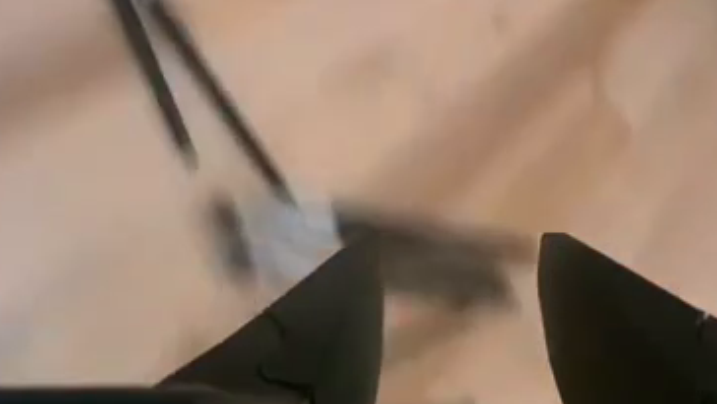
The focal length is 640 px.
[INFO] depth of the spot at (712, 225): 0.368 m.
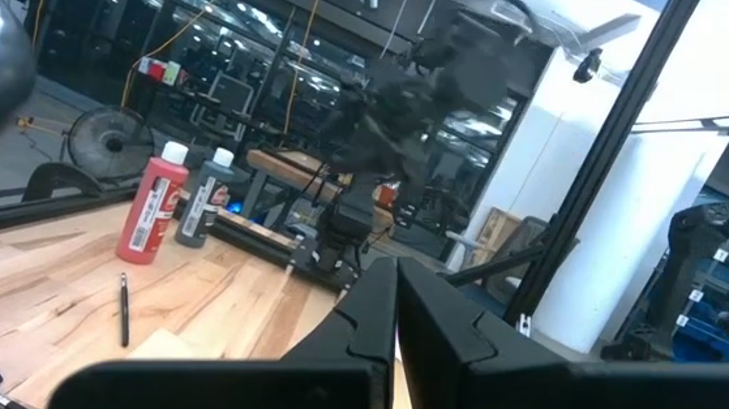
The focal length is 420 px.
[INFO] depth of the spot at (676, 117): 3.428 m.
